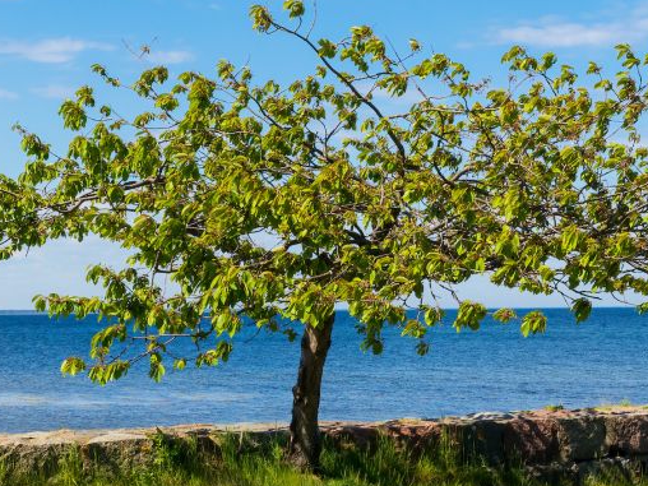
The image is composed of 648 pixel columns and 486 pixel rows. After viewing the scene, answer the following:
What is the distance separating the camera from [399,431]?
10778 millimetres

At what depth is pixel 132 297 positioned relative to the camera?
925cm

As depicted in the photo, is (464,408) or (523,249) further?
(464,408)

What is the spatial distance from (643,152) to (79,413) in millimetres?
26382

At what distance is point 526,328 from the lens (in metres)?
7.04

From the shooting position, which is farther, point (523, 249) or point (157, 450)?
point (157, 450)

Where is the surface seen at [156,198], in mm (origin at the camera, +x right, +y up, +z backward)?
(-1416, 366, -9412)

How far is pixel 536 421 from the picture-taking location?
10.9 meters

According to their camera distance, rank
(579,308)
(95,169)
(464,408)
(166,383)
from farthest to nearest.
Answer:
(166,383) > (464,408) > (95,169) > (579,308)

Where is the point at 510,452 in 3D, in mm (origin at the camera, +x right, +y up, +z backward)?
(1904, -2130, -10854)

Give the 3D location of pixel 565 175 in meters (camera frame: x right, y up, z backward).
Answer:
(2.03, 0.56, -9.10)

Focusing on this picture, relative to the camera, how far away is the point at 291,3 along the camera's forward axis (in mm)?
9500

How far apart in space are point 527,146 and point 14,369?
2015 inches

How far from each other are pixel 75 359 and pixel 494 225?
368 centimetres

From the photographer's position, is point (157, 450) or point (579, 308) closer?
point (579, 308)

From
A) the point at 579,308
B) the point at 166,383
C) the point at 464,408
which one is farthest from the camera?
the point at 166,383

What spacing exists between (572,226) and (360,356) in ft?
192

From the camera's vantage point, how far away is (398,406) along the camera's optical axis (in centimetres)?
3653

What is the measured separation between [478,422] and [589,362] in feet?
171

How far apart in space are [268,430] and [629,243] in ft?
14.5

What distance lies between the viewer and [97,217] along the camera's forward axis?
9610mm

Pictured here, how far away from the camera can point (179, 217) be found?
9.04 m

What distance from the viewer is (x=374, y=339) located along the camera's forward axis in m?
8.95
